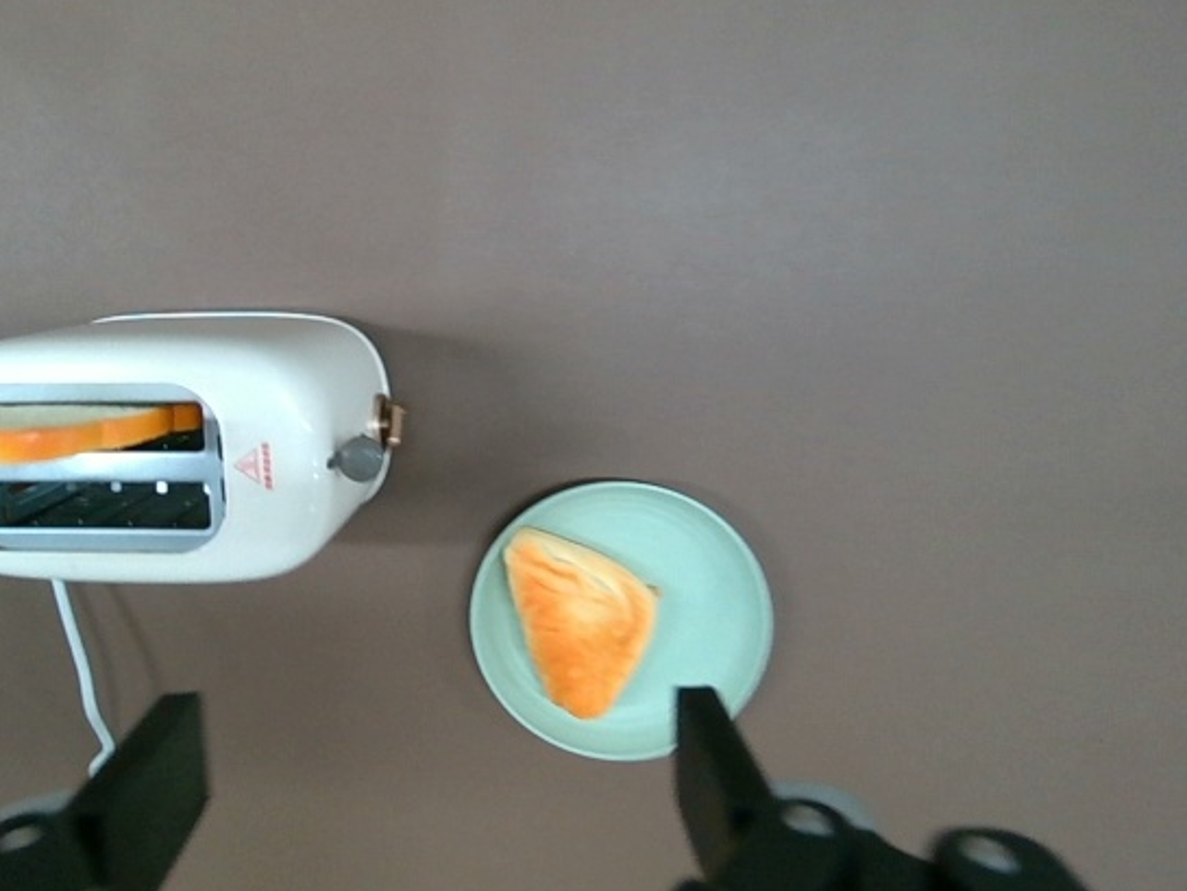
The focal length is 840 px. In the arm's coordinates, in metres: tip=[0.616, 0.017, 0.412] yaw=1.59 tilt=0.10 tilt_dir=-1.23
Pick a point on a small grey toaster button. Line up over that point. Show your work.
Small grey toaster button: pixel (362, 456)
Where the gripper would land: (547, 376)
Gap right in the picture ≈ -0.089 m
Gap up in the picture ≈ -0.021 m
Picture right, in the arm's axes = (cos(yaw), sin(yaw)) = (cos(1.59), sin(1.59)) = (-0.019, 1.000)
Picture up, in the arm's axes = (-sin(yaw), cos(yaw)) = (-1.000, -0.019)
Move = gap right × picture right + gap up × picture up = -0.089 × (-0.019, 1.000) + (-0.021) × (-1.000, -0.019) = (0.023, -0.089) m
New position = tip + move = (0.616, 0.017) + (0.023, -0.089) = (0.639, -0.072) m
Distance to move = √(0.023² + (-0.089)²) = 0.092 m
Lined up to begin with (within 0.02 m)? 0.092 ≥ 0.02, so no
